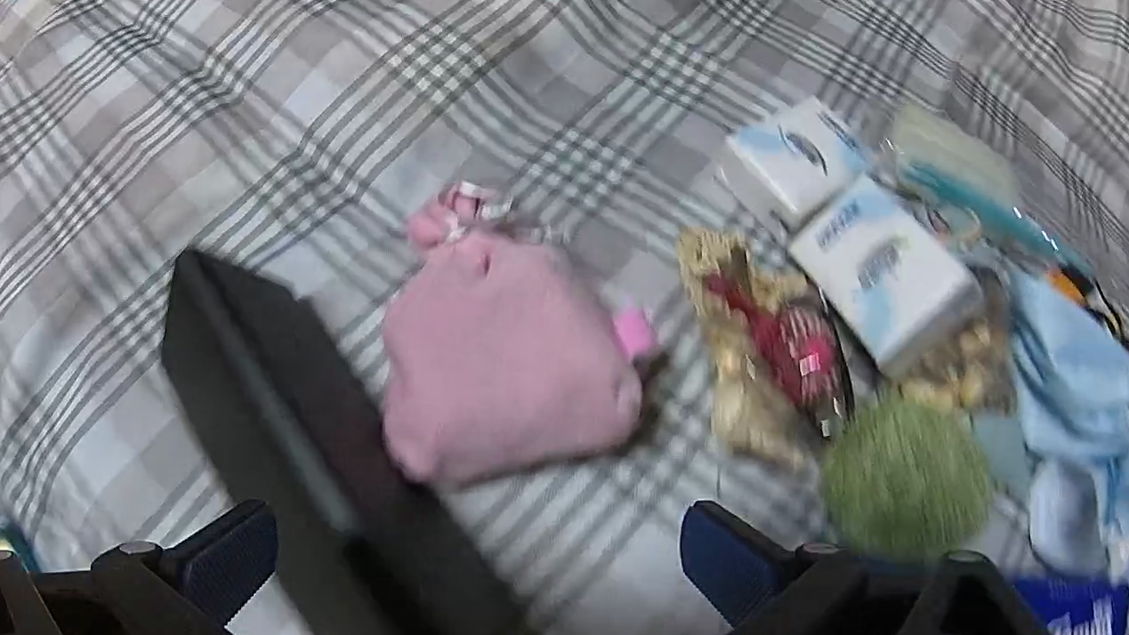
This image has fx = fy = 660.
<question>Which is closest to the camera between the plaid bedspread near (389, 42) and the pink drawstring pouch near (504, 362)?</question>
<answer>The pink drawstring pouch</answer>
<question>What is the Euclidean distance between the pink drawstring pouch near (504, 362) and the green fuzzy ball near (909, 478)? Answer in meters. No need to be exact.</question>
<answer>Approx. 0.14 m</answer>
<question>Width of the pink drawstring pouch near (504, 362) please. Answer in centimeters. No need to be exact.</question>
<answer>Approx. 9 cm</answer>
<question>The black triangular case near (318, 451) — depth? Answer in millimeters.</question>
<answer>Approx. 184 mm</answer>
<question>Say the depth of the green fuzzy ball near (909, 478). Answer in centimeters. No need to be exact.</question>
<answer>Approx. 18 cm</answer>
